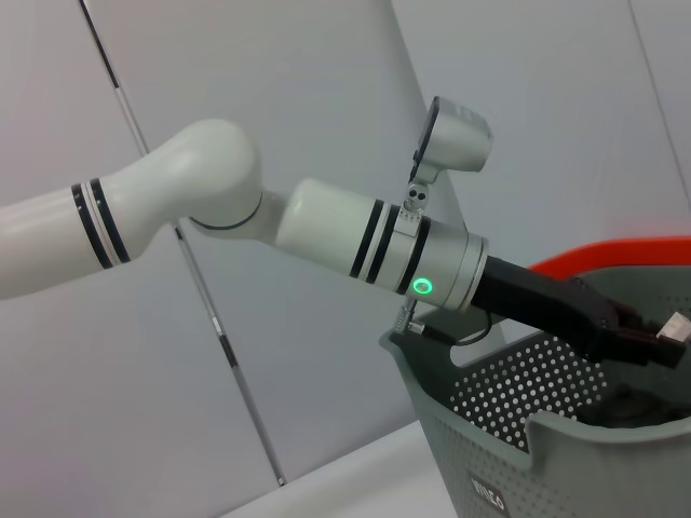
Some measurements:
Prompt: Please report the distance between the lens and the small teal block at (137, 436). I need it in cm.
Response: I can't see the small teal block here.

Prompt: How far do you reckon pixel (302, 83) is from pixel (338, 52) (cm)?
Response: approx 6.3 centimeters

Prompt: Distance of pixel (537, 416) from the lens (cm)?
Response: Around 32.7 centimeters.

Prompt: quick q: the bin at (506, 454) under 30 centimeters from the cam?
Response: No.

